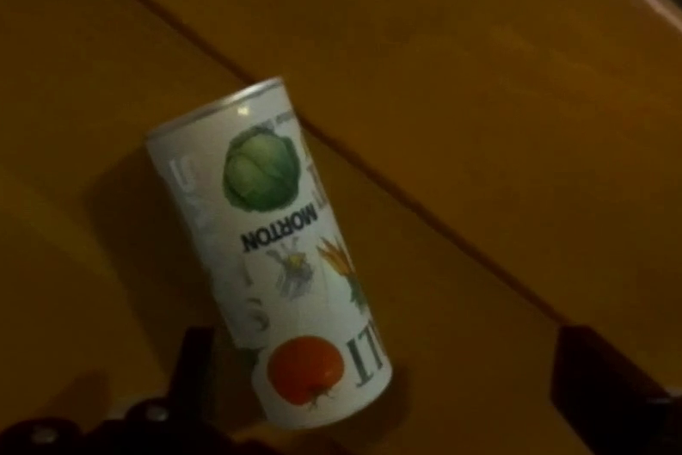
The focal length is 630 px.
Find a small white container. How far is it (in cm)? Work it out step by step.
Location: (228, 150)
Endpoints: (210, 104), (336, 420)
Size in the image = √((336 - 210)² + (420 - 104)²) = 340 px
Physical size ≈ 8.7 cm
Distance = focal length × physical size / size in the image = 630 × 8.7 / 340 = 16.1 cm
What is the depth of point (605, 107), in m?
0.180
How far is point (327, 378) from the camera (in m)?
0.164
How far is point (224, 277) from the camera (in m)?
0.160
